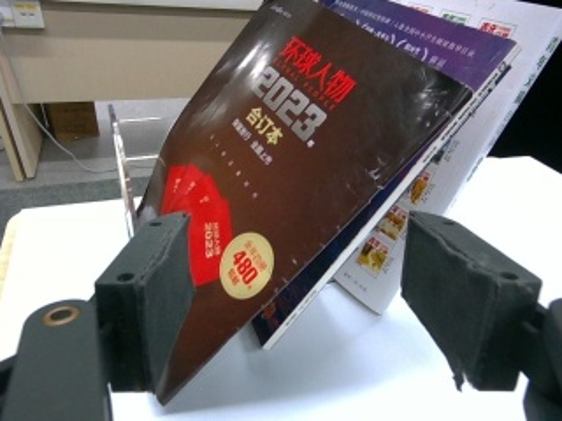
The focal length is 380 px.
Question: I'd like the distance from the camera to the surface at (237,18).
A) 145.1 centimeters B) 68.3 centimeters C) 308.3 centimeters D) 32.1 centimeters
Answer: A

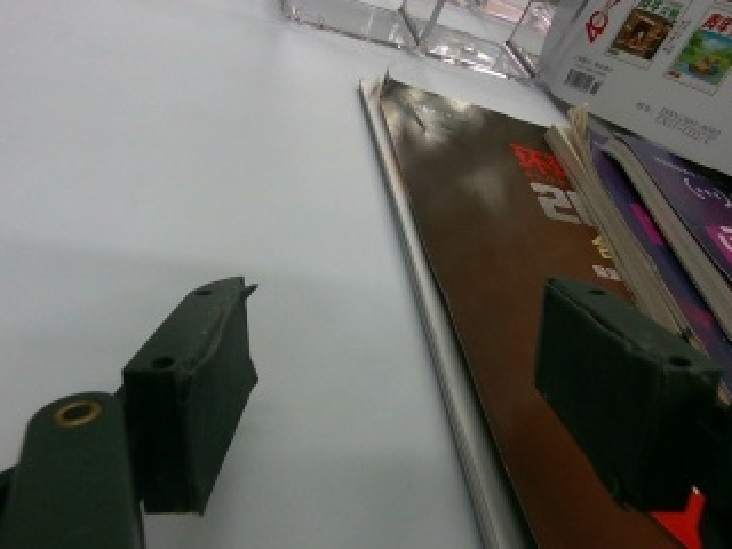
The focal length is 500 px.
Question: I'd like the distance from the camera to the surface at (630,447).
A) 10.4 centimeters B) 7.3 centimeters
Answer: B

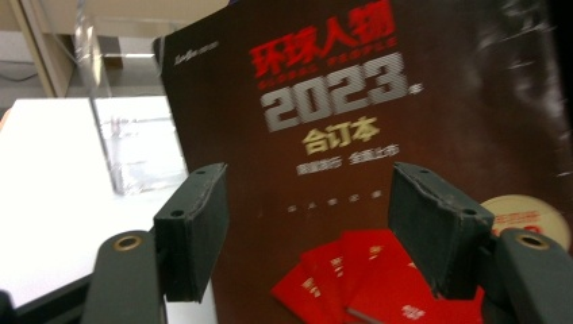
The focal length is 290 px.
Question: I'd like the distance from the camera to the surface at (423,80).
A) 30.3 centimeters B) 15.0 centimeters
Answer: B

